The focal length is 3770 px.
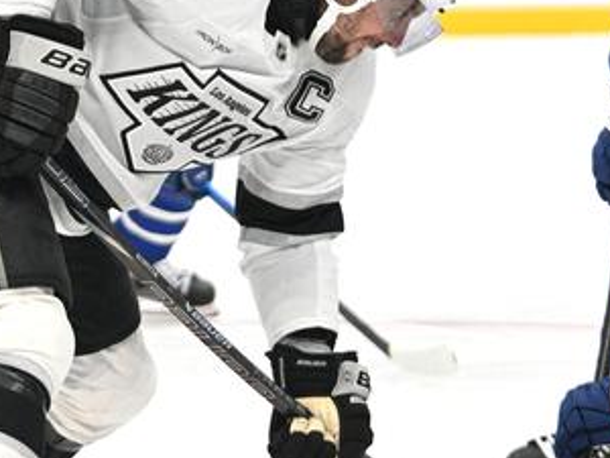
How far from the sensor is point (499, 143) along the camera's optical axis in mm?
11768

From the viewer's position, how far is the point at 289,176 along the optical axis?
4520 millimetres

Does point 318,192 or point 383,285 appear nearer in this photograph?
point 318,192

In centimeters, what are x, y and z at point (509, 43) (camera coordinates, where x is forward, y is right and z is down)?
(1600, 87, -78)

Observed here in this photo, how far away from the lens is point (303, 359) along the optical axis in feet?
14.5

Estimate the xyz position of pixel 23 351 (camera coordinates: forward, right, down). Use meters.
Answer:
(3.84, -0.29, 0.12)

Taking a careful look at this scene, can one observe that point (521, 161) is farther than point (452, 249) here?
Yes

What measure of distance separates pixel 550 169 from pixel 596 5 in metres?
5.82

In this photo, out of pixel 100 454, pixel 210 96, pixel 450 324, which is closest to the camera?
pixel 210 96

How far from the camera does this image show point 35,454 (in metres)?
3.79

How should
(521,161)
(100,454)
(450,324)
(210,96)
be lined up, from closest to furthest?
(210,96), (100,454), (450,324), (521,161)

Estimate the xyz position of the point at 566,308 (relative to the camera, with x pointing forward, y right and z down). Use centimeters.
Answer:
(802, 56, 17)

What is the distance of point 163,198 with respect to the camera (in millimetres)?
7352

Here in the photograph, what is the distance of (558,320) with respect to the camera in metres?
7.81

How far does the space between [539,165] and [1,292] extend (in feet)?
23.7

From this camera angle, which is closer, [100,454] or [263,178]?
[263,178]

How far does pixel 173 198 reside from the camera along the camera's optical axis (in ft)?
24.2

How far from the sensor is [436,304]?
26.4 ft

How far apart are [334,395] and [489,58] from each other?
10.9 m

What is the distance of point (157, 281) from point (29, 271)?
397 millimetres

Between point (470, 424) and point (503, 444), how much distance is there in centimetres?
20

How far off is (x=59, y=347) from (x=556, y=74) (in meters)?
10.8

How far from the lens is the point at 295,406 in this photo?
4372mm
